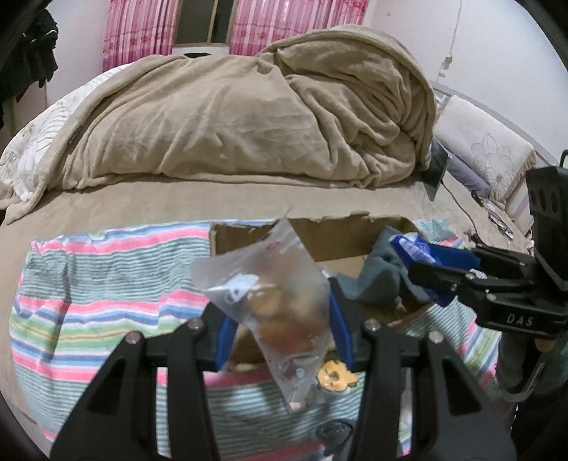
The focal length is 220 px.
Operator: distance camera the small orange toy at <336, 378>
Robot: roughly 14.8 centimeters
Operator: As seen in the photo, which lies farther from the camera: the heaped beige blanket at <248, 117> or the point at <140, 286>?
Robot: the heaped beige blanket at <248, 117>
Operator: Compare the depth of the point at <440, 220> and the point at <343, 279>; which is closer to the camera?
Robot: the point at <343, 279>
Operator: Roughly how far is the small orange toy at <336, 378> from the point at <343, 279> in the actual scene?
Robot: roughly 11.8 centimeters
Operator: Guess how far the point at <398, 112> is from the lens.
Robot: roughly 42.8 centimeters
